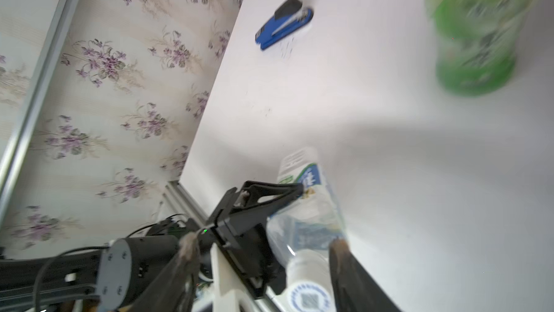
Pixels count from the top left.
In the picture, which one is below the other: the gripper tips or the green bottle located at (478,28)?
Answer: The gripper tips.
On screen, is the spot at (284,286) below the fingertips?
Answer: Yes.
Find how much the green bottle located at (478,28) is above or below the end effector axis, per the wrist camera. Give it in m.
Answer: Up 0.083 m.
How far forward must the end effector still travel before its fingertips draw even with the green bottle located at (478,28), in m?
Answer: 0.117 m.
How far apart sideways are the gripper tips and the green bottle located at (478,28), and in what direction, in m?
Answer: Right 0.168 m.
